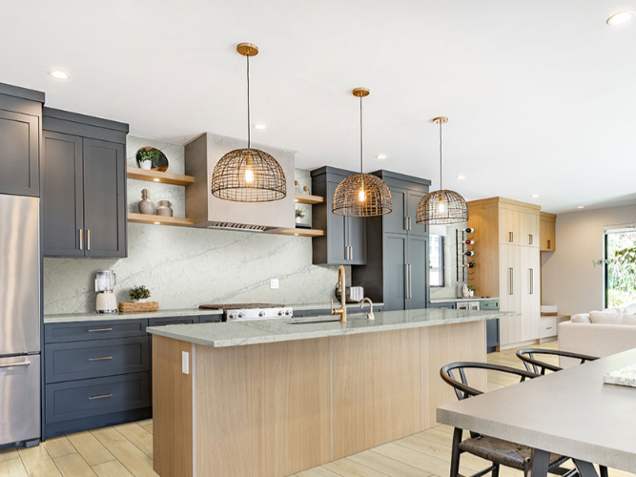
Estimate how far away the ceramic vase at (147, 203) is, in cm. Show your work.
Edges: (146, 188), (146, 214)
Physical span ≈ 24.6 cm
Apparent span = 214 - 188 = 26 px
Focal length ≈ 470 px
Distance from the camera = focal length * physical span / apparent span = 470 * 24.6 / 26 = 444.7 cm
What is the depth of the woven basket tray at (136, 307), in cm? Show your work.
Edges: (118, 307), (159, 306)
Physical span ≈ 36.8 cm
Apparent span = sqrt((159 - 118)^2 + (307 - 306)^2) = 41 px
Distance from the camera = focal length * physical span / apparent span = 470 * 36.8 / 41 = 421.9 cm
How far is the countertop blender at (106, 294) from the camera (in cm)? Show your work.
Edges: (104, 269), (106, 313)
Physical span ≈ 39.6 cm
Apparent span = sqrt((106 - 104)^2 + (313 - 269)^2) = 44 px
Distance from the camera = focal length * physical span / apparent span = 470 * 39.6 / 44 = 423.0 cm
